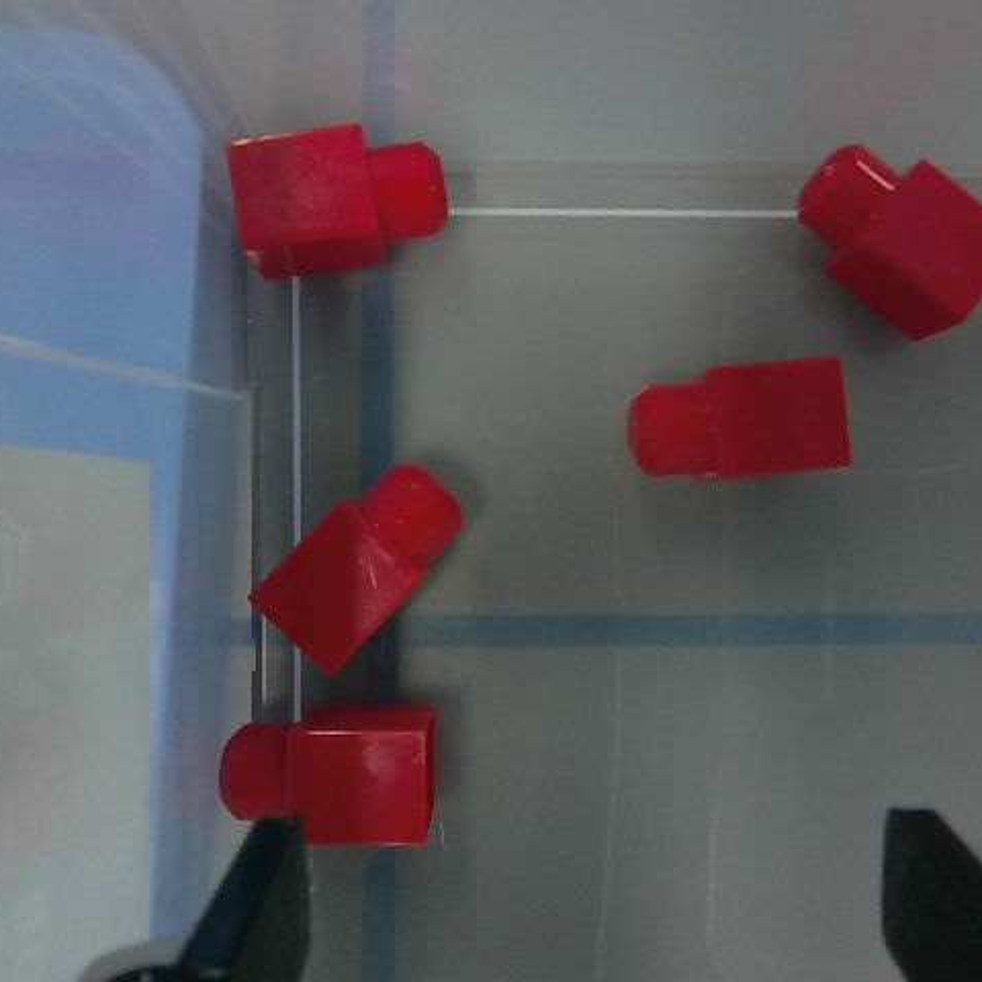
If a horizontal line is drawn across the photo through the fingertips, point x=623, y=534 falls above it.
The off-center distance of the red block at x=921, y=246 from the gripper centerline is 99 mm right.
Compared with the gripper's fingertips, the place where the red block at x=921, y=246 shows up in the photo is higher.
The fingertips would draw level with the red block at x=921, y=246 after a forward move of 116 mm.
